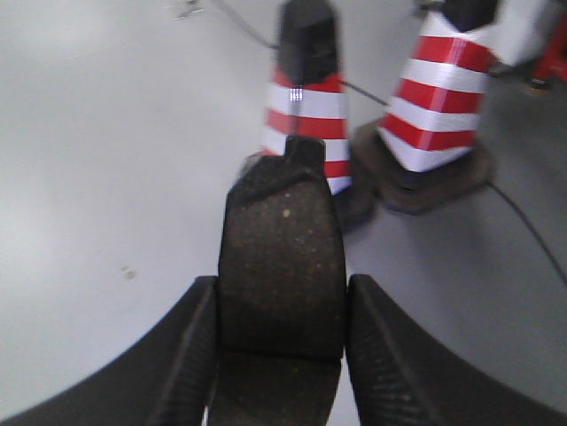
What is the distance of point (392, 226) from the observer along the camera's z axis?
1283 millimetres

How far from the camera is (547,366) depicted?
41.38 inches

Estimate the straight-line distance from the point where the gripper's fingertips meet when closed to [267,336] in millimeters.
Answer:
31

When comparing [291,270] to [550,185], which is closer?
[291,270]

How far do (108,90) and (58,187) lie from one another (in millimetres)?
447

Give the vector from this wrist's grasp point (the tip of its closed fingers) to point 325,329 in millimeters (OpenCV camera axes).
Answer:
(14, 13, 24)

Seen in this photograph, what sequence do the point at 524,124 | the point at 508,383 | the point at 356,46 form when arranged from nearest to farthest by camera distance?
the point at 508,383 < the point at 524,124 < the point at 356,46

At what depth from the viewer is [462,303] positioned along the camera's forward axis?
1148 mm

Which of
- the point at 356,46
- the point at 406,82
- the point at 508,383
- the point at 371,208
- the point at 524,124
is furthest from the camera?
the point at 356,46

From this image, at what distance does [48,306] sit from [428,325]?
3.267ft

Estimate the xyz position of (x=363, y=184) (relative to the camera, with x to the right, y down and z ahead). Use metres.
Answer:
(0.235, -0.040, 1.286)

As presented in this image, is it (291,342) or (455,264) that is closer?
(291,342)

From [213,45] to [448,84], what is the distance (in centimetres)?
103.9

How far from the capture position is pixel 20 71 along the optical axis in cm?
170.4

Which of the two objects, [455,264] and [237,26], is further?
[237,26]

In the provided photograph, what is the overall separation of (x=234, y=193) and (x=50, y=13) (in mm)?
2168

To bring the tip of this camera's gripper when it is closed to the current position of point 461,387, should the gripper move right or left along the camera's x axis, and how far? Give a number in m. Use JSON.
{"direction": "right", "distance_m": 0.028}

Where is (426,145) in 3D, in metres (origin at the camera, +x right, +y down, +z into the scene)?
(0.382, -0.141, 1.175)

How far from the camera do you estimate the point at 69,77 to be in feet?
5.494

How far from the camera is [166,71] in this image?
1675 millimetres

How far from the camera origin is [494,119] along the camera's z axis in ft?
4.924

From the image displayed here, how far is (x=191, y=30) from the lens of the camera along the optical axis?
1.811m

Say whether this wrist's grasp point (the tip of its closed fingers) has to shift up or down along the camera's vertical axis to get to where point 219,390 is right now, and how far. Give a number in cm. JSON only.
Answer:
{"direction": "down", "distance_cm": 3.4}

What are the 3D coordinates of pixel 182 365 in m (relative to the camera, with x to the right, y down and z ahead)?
(-0.018, 0.030, 0.080)

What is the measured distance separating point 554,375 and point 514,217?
0.437 metres

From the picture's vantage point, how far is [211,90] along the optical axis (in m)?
1.607

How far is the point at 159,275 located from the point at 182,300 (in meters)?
1.168
